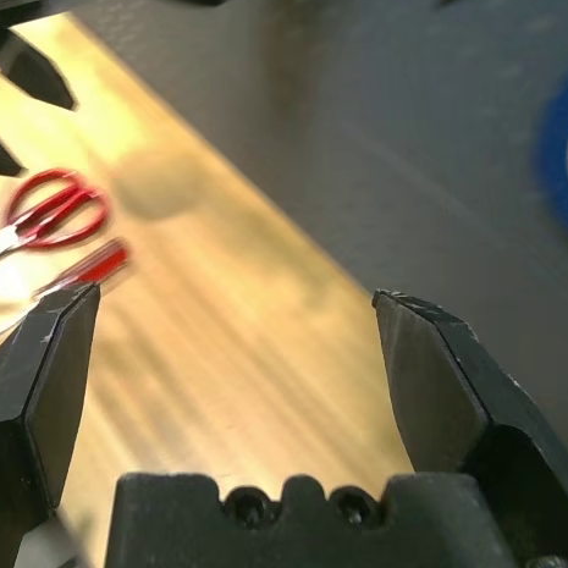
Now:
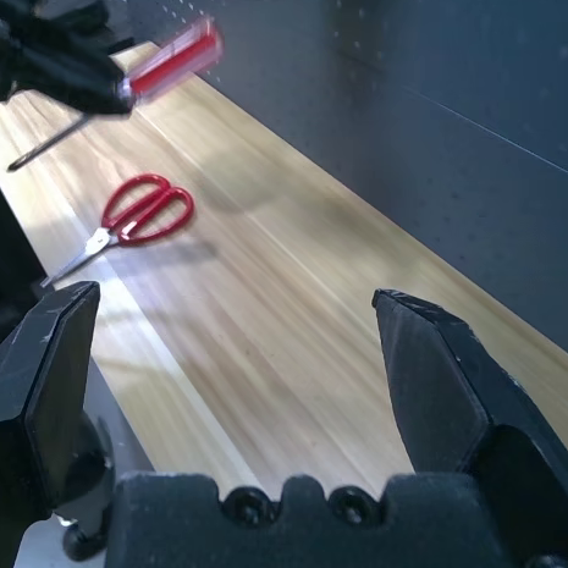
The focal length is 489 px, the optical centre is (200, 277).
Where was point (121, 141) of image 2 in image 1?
[27, 127]
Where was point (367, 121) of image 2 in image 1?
[292, 139]
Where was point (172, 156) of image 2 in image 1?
[85, 151]
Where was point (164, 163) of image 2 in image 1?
[75, 157]
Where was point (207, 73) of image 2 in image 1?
[130, 58]
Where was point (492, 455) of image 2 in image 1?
on the gripper
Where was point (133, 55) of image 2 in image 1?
[46, 26]
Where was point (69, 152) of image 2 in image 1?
out of view
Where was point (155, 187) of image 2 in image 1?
[67, 185]
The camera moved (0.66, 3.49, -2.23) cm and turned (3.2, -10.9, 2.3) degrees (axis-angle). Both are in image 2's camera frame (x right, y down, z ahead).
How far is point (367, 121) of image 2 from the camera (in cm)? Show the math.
Same point in image 1: (292, 139)
Lens distortion: small
Corrected for the turn = (292, 139) rotated by (-3.2, 10.9, -2.3) degrees = (386, 156)
Shift in y = 156 − 121 = 35 px
Pixels from centre = 156 − 277 = -121 px
Depth = (focal length × move down − pixels from centre × move ahead) ÷ shift = (489 × 3.49 − (-121) × (-2.23)) ÷ 35 = (1706.61 − 269.83) ÷ 35 = 1436.78 ÷ 35 = 41.1 cm
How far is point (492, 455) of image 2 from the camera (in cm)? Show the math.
Same point in image 1: it moves with the camera, so can't triangulate
Depth by eye ≈ 8.1 cm
